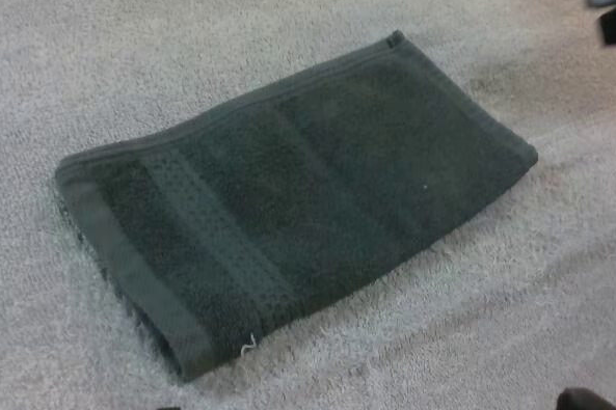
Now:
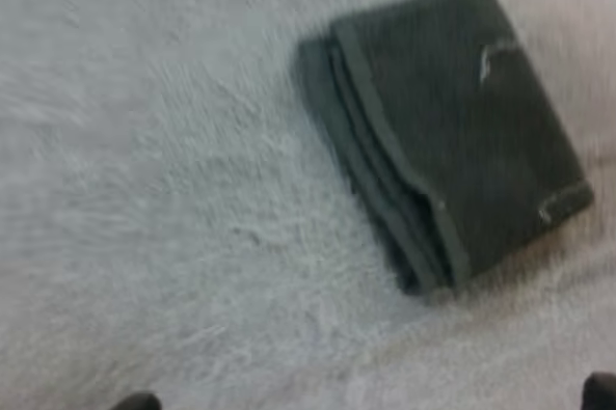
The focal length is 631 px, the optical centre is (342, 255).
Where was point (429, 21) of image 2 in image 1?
[373, 86]
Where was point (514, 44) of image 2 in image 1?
[452, 87]
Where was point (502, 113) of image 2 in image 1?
[451, 140]
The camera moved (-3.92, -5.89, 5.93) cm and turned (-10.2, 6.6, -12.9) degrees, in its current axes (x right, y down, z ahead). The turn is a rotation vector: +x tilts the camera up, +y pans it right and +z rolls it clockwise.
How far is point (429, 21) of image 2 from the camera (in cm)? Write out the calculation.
Same point in image 1: (373, 86)
Lens distortion: small
Without the rotation = (373, 86) rotated by (10.2, -6.6, 12.9) degrees = (353, -36)
Disparity in x = 353 - 429 = -76 px
Pixels from centre = 353 - 342 = 11 px
Depth = (focal length × move right - pixels from centre × move ahead) / disparity = (631 × (-3.92) - 11 × 5.93) / (-76) = (-2473.52 - 65.23) / (-76) = -2538.75 / (-76) = 33.4 cm
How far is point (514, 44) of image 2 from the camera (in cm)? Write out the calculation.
Same point in image 1: (452, 87)
Lens distortion: small
Without the rotation = (452, 87) rotated by (10.2, -6.6, 12.9) degrees = (432, -13)
Disparity in x = 432 - 514 = -82 px
Pixels from centre = 432 - 342 = 90 px
Depth = (focal length × move right - pixels from centre × move ahead) / disparity = (631 × (-3.92) - 90 × 5.93) / (-82) = (-2473.52 - 533.7) / (-82) = -3007.22 / (-82) = 36.7 cm
